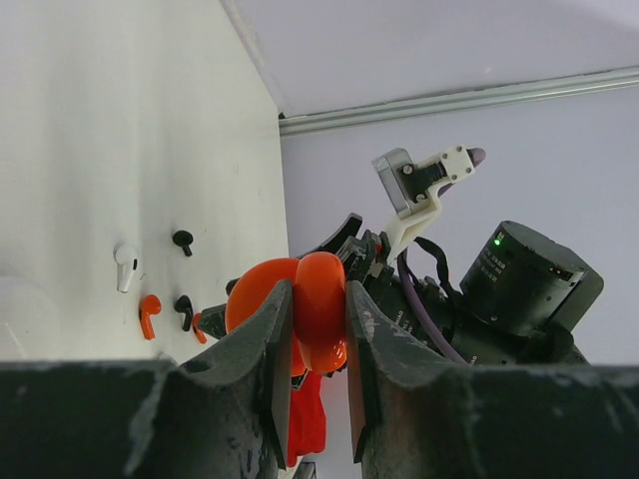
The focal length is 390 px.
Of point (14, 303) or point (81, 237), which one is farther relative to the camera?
point (81, 237)

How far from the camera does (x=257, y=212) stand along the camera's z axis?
1.968ft

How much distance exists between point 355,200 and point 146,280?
610mm

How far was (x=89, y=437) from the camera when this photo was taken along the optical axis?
0.100 ft

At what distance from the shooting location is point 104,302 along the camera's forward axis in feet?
0.803

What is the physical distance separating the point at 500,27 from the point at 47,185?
0.702 metres

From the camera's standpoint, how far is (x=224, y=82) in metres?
0.517

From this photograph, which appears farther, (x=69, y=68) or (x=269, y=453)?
(x=69, y=68)

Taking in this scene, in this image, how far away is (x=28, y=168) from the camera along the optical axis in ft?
0.654

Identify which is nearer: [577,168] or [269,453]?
[269,453]

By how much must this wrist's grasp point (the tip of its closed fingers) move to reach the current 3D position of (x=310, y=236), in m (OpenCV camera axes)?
(-0.032, -0.025, 0.711)

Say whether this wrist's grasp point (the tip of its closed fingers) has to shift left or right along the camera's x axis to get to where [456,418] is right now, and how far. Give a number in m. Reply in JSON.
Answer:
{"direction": "right", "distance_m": 0.016}

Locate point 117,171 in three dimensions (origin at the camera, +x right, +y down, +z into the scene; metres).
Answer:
(-0.147, -0.048, 0.272)

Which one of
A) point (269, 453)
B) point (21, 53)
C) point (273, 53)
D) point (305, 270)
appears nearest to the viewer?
point (269, 453)

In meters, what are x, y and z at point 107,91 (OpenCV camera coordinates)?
(-0.153, -0.104, 0.271)

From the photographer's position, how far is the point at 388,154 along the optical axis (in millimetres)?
241

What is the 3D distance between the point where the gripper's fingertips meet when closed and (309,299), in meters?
0.009

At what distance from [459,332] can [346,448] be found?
656 mm

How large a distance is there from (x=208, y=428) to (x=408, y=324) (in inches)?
8.56

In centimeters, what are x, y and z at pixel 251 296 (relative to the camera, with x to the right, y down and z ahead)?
(-3.2, 2.5, 16.7)

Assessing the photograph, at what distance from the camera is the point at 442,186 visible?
0.783ft

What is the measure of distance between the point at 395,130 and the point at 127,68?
654 millimetres

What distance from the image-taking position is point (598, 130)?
802 mm

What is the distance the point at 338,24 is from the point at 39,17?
47.9 cm

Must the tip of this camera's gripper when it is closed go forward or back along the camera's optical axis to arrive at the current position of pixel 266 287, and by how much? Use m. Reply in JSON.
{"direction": "forward", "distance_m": 0.018}

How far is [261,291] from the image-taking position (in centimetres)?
16.7

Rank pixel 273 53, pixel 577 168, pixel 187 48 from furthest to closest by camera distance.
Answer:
pixel 577 168, pixel 273 53, pixel 187 48
